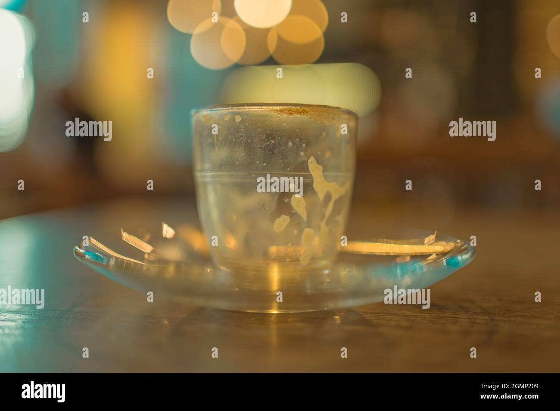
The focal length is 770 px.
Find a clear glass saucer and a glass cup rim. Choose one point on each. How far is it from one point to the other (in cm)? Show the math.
Clear glass saucer: pixel (261, 289), depth ≈ 23.8 cm
Glass cup rim: pixel (270, 105), depth ≈ 29.2 cm
Difference across the image ≈ 6.4 cm
Depth difference = 29.2 − 23.8 = 5.4 cm
Straight-line distance = √(difference across the image² + depth difference²) = √(6.4² + 5.4²) = 8.4 cm
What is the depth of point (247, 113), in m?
0.29
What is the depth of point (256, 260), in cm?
30.5
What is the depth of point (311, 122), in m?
0.30
